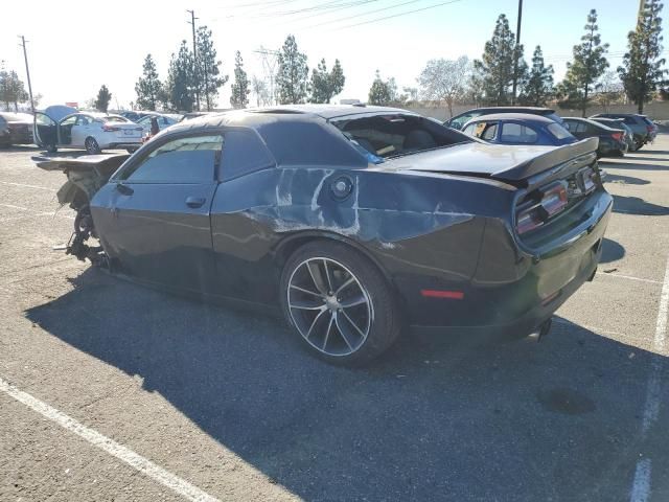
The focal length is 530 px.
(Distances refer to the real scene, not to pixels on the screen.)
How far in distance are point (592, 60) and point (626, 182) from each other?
144 feet

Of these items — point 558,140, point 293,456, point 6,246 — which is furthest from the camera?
point 558,140

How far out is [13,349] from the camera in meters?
3.86

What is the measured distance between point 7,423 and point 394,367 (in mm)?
2281

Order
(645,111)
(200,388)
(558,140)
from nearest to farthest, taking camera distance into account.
(200,388) < (558,140) < (645,111)

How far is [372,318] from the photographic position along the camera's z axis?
125 inches

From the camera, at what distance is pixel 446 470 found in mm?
2484

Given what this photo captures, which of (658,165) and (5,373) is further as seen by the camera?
(658,165)

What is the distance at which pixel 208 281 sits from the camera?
13.1ft

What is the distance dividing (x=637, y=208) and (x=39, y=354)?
8932 mm

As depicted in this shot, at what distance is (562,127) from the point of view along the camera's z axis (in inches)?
404

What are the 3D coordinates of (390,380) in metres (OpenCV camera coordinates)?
(0.35, 0.81, 3.30)

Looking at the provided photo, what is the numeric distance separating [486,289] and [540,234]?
0.48 m

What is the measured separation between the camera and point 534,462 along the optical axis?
2.51 metres

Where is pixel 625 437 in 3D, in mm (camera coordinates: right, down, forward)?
(1476, 946, 2684)

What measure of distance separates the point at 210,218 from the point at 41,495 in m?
1.97

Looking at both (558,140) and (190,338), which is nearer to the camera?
(190,338)

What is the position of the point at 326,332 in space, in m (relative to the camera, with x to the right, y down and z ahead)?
(-0.05, 0.54, 3.52)

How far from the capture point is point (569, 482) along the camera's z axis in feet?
7.78

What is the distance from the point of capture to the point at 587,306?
4.43 metres

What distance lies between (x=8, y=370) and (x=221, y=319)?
1.49m

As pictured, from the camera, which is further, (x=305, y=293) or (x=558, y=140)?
(x=558, y=140)

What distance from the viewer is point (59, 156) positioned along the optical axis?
18.9 meters
